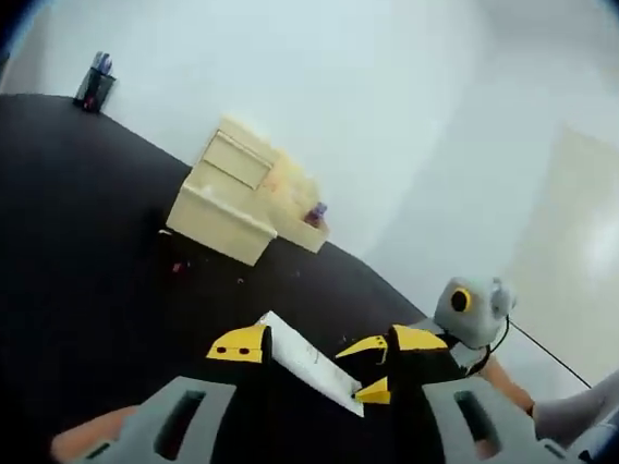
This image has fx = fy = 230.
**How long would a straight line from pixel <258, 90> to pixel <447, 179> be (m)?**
0.753 meters.

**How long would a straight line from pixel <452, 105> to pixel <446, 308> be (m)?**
1.042 meters.

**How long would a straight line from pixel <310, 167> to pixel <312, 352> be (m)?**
0.608 meters.

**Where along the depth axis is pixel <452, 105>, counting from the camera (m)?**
0.805 meters.

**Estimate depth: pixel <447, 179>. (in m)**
0.782 meters.

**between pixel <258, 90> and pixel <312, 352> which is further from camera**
Pixel <258, 90>.

